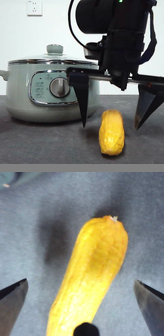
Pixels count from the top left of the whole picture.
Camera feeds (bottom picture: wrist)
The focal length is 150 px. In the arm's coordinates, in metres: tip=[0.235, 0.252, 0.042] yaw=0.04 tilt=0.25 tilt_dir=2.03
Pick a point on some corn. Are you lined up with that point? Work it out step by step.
Corn: pixel (88, 284)
Where the gripper would land: (85, 290)
Gap right in the image: about 0.002 m
Gap up in the image: about 0.008 m
Image right, in the arm's axes = (cos(yaw), sin(yaw)) = (cos(0.04), sin(0.04)) = (0.999, 0.040)
Image up, in the arm's axes = (-sin(yaw), cos(yaw)) = (-0.040, 0.999)
Move = gap right * image right + gap up * image up = 0.002 * (0.999, 0.040) + 0.008 * (-0.040, 0.999) = (0.002, 0.008) m
Target = tip + move = (0.235, 0.252) + (0.002, 0.008) = (0.237, 0.260) m
Distance to move = sqrt(0.002^2 + 0.008^2) = 0.008 m
Lined up (within 0.02 m)? 0.008 < 0.02, so yes
